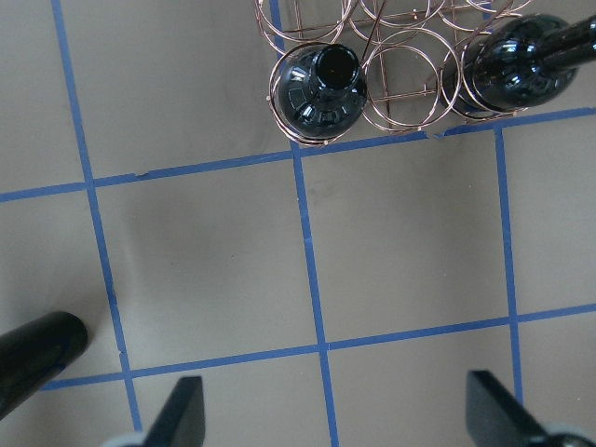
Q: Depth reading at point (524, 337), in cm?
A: 53.7 centimeters
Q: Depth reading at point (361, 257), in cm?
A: 52.2 centimeters
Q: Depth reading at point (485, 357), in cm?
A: 54.0 centimeters
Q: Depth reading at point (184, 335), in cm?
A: 53.1 centimeters
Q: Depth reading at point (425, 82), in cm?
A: 49.6 centimeters
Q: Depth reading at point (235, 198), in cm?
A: 51.1 centimeters
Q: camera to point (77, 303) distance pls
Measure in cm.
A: 52.4 centimeters
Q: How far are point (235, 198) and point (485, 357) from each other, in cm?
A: 36.9 centimeters
